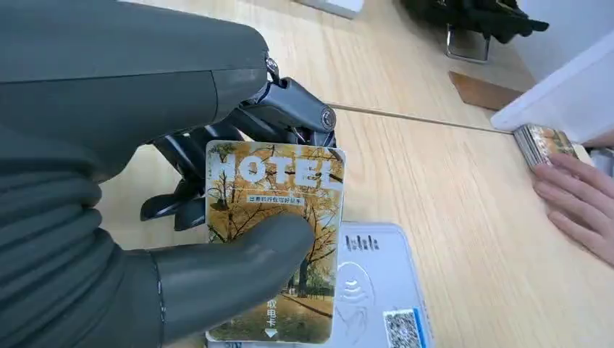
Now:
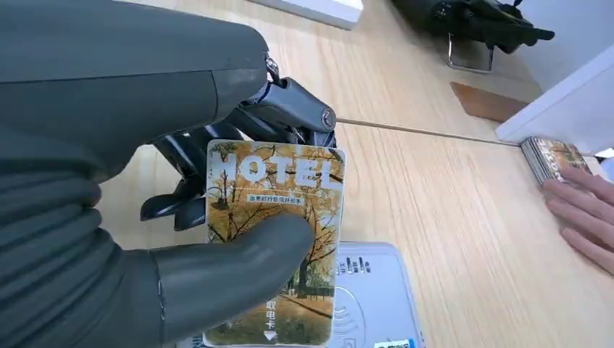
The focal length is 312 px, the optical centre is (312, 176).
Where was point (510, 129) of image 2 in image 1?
[505, 117]
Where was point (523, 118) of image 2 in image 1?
[517, 107]
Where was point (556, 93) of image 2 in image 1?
[549, 83]
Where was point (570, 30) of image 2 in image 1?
[563, 21]
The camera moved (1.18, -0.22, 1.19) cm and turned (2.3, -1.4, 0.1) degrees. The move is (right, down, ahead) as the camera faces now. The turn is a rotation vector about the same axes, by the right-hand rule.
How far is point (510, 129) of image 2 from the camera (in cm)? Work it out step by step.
Same point in image 1: (505, 117)
Lens distortion: small
With the camera's turn undone = (505, 117) rotated by (-2.3, 1.4, -0.1) degrees = (514, 129)
Shift in x = 514 - 510 = 4 px, too small to triangulate
Estimated depth ≈ 32.6 cm
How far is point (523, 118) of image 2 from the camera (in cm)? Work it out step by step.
Same point in image 1: (517, 107)
Lens distortion: small
With the camera's turn undone = (517, 107) rotated by (-2.3, 1.4, -0.1) degrees = (526, 119)
Shift in x = 526 - 523 = 3 px, too small to triangulate
Estimated depth ≈ 31.3 cm
